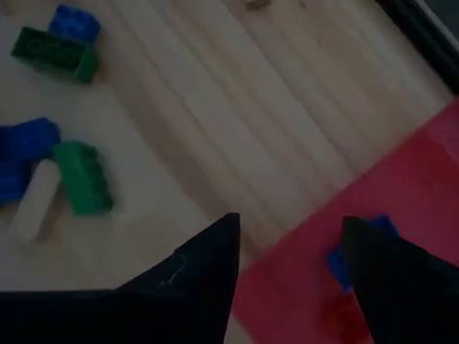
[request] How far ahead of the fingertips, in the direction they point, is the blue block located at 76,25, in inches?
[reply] around 8.8 in
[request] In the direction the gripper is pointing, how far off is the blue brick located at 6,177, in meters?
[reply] around 0.154 m
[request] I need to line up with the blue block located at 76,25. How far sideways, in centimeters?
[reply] left 18.8 cm
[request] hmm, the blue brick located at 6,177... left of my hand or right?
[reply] left
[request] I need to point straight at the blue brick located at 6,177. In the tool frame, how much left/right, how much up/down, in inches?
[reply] left 9.3 in / down 1.7 in
